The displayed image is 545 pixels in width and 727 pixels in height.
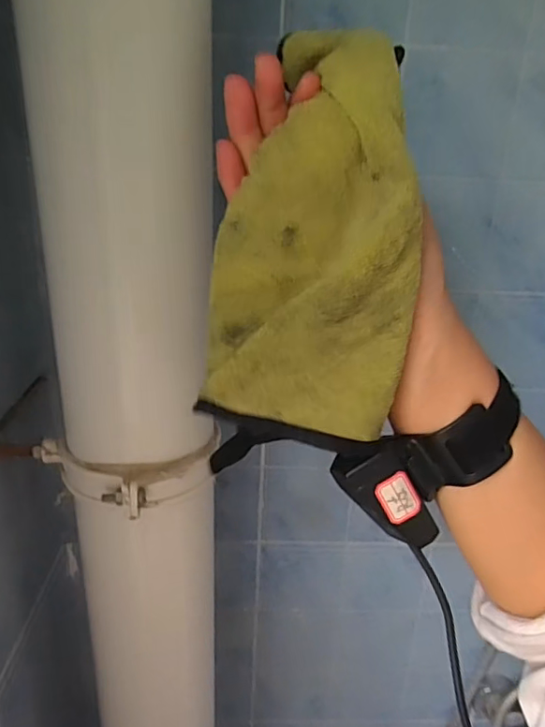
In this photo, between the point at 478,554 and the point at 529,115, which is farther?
the point at 529,115

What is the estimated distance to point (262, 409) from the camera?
0.27 meters

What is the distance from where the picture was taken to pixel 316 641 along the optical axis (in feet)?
2.19

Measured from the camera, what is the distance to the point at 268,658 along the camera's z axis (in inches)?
26.96

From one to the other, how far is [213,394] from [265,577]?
0.44m

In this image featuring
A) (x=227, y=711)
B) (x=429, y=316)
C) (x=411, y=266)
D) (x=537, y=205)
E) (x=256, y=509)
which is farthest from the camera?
(x=227, y=711)

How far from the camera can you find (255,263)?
265 mm

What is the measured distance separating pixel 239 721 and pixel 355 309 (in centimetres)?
70.2

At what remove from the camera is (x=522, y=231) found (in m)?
0.49

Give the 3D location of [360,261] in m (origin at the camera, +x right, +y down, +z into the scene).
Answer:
(0.040, -0.045, 0.241)

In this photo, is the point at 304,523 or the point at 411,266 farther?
the point at 304,523

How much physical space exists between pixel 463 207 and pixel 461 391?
260 mm

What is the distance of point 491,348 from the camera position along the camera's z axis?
0.54 m

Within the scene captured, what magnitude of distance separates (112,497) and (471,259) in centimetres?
37.2

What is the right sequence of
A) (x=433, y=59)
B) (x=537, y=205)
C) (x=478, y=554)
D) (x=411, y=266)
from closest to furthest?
(x=411, y=266) → (x=478, y=554) → (x=433, y=59) → (x=537, y=205)

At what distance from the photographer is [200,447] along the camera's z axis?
381 mm

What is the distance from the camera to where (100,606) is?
43.5 cm

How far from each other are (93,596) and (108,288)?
0.26 m

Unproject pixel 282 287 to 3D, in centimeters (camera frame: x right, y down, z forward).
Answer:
(0.5, -3.8, 26.7)

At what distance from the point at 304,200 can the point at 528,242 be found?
33.3cm

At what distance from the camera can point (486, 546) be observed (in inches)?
12.11

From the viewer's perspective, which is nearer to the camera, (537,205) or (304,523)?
(537,205)

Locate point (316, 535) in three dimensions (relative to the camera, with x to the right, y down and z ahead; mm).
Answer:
(51, 196, 614)
